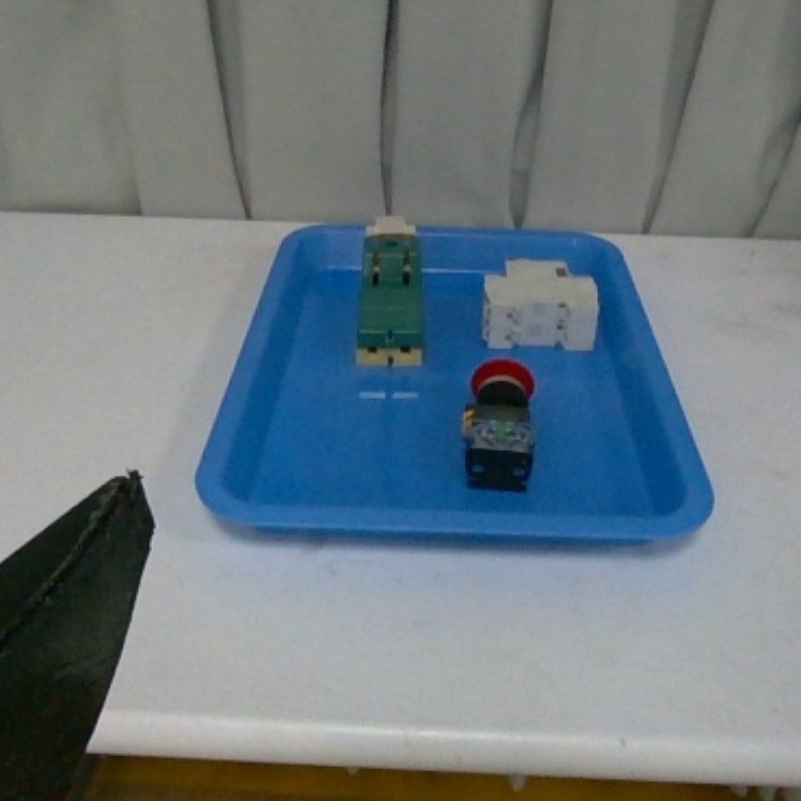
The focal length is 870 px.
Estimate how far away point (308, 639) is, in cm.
38.8
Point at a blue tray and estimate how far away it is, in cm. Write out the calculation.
Pixel: (325, 442)
Endpoints: (233, 376), (674, 390)
Apparent span = sqrt((674 - 233)^2 + (390 - 376)^2) = 441 px
True span: about 25.8 cm
Depth = focal length * true span / apparent span = 870 * 25.8 / 441 = 50.9 cm
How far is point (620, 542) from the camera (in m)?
0.442
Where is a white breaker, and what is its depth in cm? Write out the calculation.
Pixel: (535, 306)
Endpoints: (483, 303), (598, 306)
Apparent span = sqrt((598 - 483)^2 + (306 - 303)^2) = 115 px
True span: about 7.6 cm
Depth = focal length * true span / apparent span = 870 * 7.6 / 115 = 57.5 cm
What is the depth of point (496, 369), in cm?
51.2
